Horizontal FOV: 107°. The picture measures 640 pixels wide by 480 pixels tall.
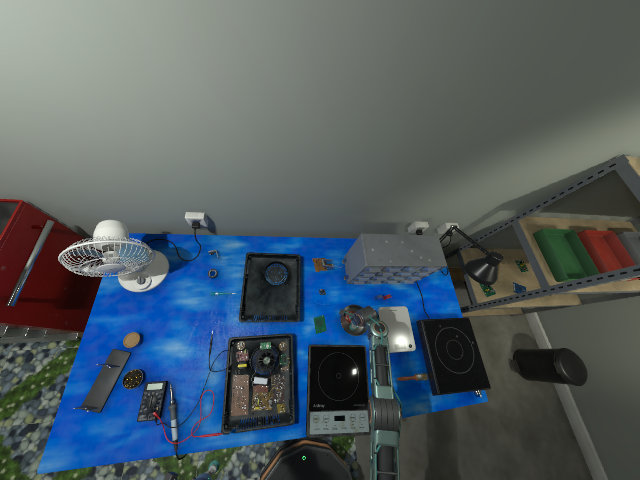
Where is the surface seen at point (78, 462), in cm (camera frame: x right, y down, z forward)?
(-84.7, 78.0, 82.8)

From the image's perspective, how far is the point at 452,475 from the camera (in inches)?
64.09

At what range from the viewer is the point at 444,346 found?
3.851ft

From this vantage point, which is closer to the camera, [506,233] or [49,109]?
[49,109]

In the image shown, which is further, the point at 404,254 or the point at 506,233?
the point at 506,233

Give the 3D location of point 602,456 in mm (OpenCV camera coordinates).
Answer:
(2078, 1592, 1738)

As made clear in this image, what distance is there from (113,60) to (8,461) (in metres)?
2.169

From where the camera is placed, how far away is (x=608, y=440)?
170.9 centimetres

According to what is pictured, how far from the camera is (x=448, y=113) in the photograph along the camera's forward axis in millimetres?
729

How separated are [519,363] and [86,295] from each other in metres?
3.140

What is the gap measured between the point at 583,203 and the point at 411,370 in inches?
51.37

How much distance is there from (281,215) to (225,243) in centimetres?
34.4

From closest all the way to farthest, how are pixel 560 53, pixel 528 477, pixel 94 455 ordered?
pixel 560 53
pixel 94 455
pixel 528 477

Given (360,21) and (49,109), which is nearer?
(360,21)

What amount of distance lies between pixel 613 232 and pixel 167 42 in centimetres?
222.3

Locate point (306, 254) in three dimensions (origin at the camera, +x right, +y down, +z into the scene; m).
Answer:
(-0.075, 0.081, 1.320)

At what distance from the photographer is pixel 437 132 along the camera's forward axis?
2.600ft

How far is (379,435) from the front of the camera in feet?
2.375

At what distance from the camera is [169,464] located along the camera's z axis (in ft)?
4.594

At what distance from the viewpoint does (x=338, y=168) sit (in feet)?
3.023

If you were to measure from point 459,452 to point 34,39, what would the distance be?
9.166 feet

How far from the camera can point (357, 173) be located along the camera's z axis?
3.132 feet

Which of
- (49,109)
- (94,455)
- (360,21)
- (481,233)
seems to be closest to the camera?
(360,21)
